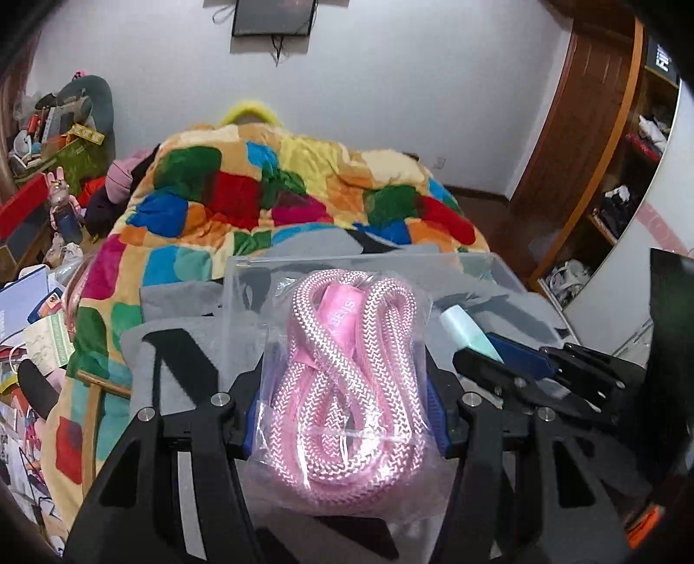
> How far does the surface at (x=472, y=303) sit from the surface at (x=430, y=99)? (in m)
1.661 meters
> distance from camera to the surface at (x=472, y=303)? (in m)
0.292 meters
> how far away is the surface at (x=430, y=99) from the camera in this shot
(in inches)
54.1 inches
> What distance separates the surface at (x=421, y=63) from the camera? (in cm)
117.4 centimeters
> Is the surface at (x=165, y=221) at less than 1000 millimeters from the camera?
yep
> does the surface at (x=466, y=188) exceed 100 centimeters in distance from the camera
yep
